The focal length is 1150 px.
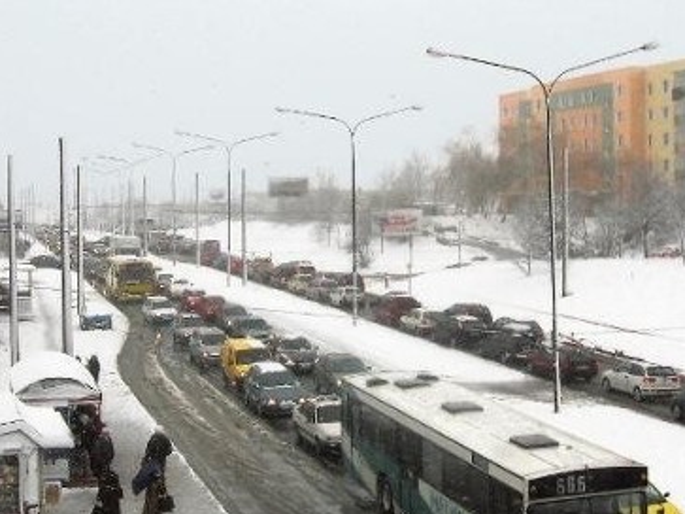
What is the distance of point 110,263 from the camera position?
68.9 metres

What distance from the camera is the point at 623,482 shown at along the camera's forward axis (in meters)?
16.3

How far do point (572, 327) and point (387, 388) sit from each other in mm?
29237

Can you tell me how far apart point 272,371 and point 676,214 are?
5050cm

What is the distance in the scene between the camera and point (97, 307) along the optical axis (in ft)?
194

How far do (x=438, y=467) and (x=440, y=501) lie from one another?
55 centimetres

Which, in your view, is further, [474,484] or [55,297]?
[55,297]

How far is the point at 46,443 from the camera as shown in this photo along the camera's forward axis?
18794mm

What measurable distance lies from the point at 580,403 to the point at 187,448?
11.9 metres

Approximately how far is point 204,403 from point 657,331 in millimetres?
21740

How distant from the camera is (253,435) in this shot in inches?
1185

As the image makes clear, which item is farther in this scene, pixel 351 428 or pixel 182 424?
pixel 182 424

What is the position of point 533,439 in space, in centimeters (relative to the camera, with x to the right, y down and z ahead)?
(287, 275, 1751)

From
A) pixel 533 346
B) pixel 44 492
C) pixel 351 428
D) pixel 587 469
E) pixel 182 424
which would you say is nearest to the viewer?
pixel 587 469

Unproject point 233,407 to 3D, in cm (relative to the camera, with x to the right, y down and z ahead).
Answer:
(-329, 451, 3426)

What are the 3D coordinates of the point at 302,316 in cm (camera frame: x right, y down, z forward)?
(-190, 284, 5469)

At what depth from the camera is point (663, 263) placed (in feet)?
191

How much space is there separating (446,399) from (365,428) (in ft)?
7.81

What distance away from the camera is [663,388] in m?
34.4

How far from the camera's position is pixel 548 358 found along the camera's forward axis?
38577 millimetres

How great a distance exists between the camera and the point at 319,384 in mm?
35276

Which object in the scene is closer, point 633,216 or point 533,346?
point 533,346

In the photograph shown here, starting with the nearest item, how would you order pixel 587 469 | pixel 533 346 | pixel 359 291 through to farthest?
pixel 587 469
pixel 533 346
pixel 359 291
